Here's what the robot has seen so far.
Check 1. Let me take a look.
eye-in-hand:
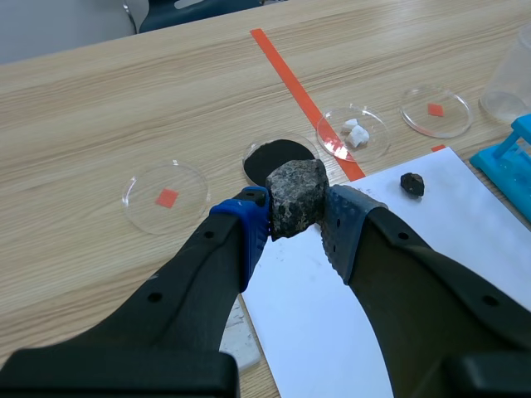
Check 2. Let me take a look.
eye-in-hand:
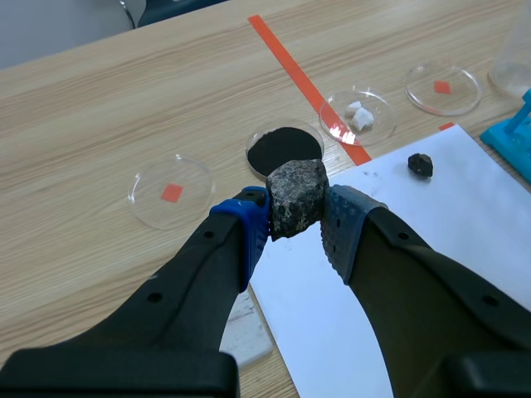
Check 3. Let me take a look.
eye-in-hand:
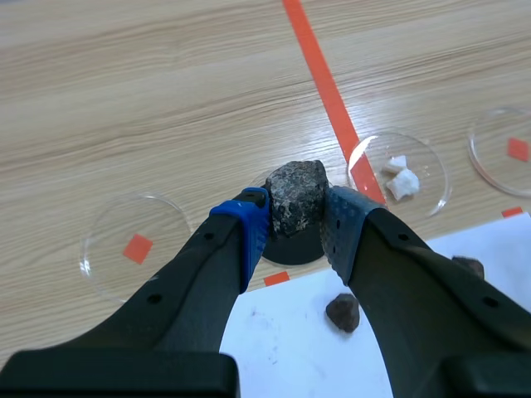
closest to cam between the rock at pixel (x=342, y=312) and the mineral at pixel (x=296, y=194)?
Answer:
the mineral
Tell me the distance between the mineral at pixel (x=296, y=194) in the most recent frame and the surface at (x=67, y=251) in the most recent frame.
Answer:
0.215 m
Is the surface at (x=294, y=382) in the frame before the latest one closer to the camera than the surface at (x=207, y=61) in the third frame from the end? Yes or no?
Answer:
yes
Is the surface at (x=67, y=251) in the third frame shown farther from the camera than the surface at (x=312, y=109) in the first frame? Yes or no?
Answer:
no
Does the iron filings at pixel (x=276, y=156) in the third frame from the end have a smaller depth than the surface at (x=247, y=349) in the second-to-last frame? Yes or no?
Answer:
no
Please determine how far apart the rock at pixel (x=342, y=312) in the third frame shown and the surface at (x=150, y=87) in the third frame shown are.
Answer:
0.270 m
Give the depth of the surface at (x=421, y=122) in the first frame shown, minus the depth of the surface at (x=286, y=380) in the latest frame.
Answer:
0.177 m
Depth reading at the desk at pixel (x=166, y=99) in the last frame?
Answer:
0.314 m
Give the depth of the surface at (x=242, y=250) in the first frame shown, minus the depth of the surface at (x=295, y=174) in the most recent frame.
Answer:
-0.024 m
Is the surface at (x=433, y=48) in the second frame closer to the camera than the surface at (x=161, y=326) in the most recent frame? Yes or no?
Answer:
no
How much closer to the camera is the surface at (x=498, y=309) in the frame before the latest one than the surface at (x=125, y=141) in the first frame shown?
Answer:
0.313 m
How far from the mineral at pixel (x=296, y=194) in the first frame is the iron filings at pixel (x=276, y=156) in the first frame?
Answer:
0.231 m
